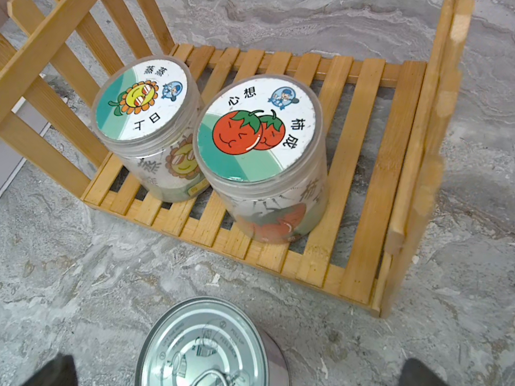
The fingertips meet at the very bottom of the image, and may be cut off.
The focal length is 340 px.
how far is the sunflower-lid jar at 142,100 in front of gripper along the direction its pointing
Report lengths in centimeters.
19.1

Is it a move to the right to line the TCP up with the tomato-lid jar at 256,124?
Yes

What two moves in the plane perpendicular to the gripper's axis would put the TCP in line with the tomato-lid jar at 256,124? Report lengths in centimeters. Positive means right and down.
[1.1, -2.0]

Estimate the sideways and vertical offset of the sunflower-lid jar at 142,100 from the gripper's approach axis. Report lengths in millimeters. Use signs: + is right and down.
[-72, -22]

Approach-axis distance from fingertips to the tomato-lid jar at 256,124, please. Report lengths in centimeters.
14.6

